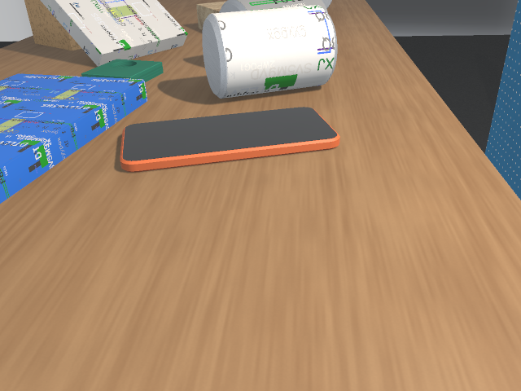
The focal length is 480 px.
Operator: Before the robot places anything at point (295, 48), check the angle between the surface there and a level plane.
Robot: ~77°
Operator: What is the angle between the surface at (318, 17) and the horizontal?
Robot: ~35°
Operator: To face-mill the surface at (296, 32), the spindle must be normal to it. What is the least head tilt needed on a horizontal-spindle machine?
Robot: ~34°
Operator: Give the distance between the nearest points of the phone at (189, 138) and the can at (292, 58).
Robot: ~41 millimetres
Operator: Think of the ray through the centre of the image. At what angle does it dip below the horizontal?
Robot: ~29°
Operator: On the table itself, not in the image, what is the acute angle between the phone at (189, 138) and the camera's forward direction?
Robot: ~79°
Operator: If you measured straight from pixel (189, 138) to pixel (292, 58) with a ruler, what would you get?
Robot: ~135 millimetres
